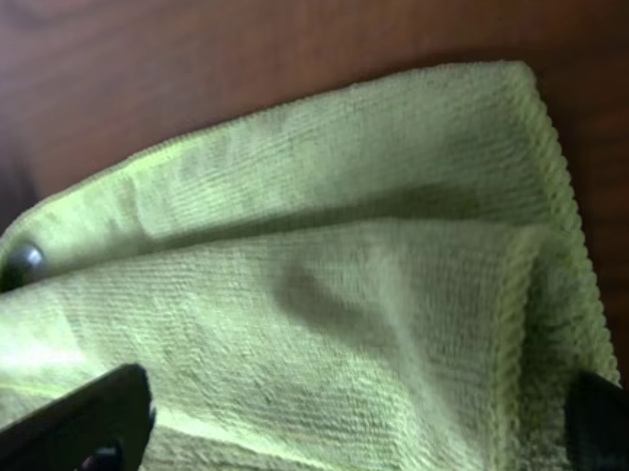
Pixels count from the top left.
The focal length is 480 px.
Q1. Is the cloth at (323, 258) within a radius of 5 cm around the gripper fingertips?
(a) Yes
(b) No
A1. (a)

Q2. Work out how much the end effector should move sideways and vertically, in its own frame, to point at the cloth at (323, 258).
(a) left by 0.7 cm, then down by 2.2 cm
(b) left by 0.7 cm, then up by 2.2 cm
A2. (b)

